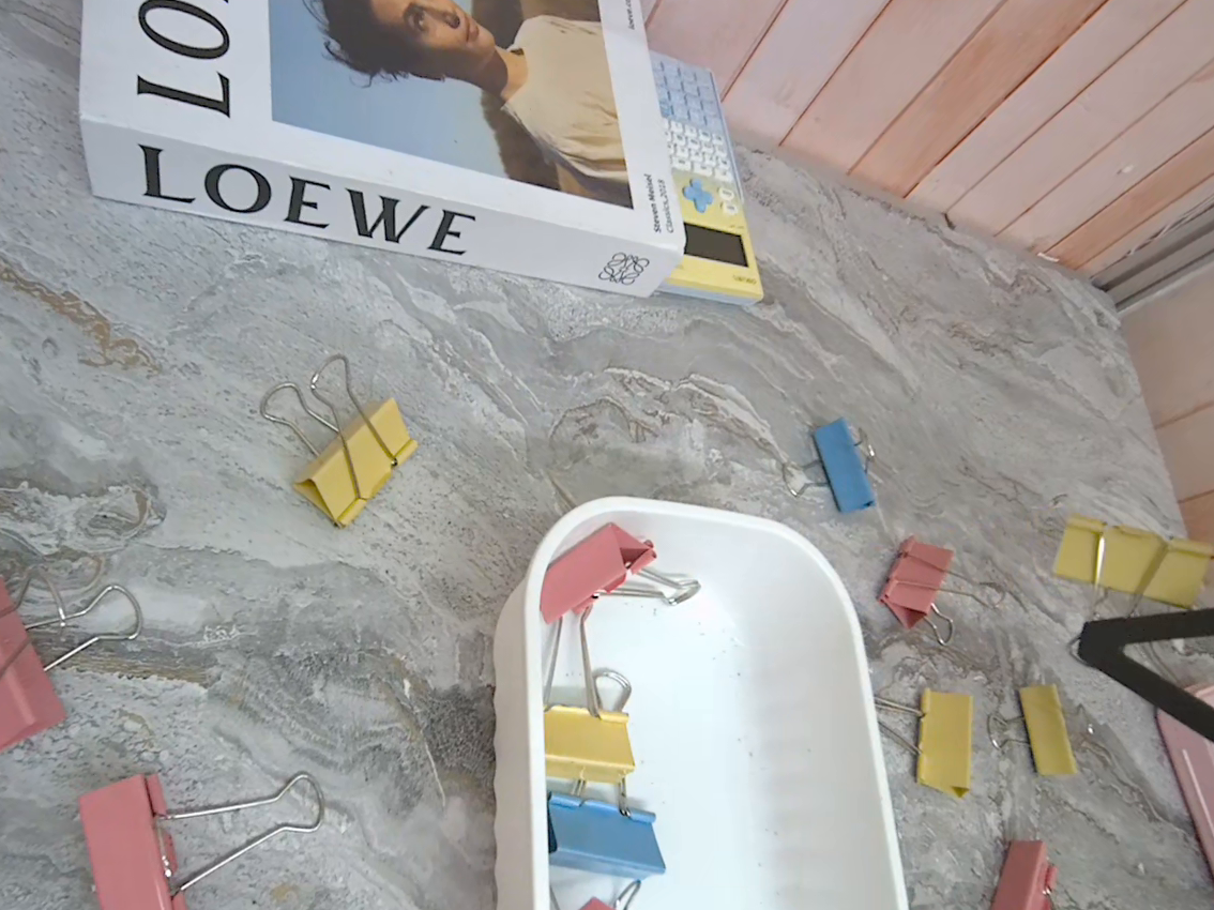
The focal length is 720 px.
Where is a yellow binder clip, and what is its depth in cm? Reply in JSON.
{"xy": [588, 741], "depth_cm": 29.4}
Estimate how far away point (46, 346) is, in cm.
26.9
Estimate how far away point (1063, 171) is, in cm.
58.3
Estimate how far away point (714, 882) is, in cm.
32.1
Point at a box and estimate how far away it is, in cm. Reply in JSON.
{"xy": [302, 94], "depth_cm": 29.8}
